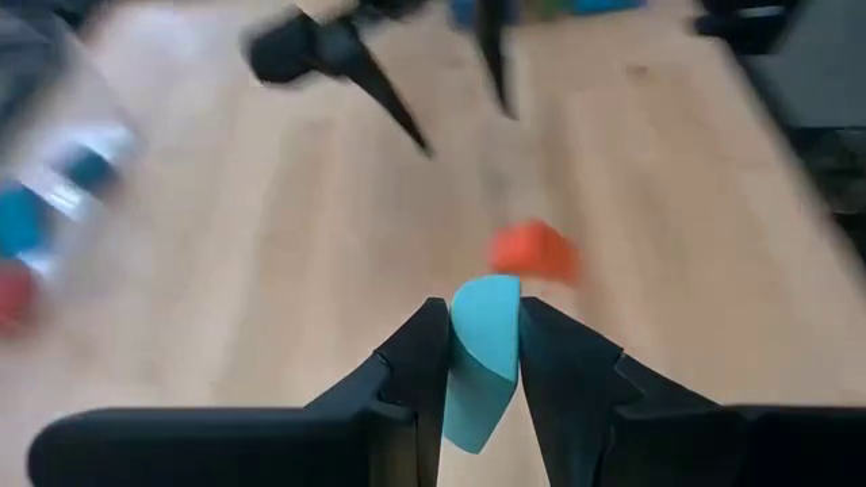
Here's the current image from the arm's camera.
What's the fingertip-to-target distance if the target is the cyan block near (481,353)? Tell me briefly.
I'd put it at 1.4cm.
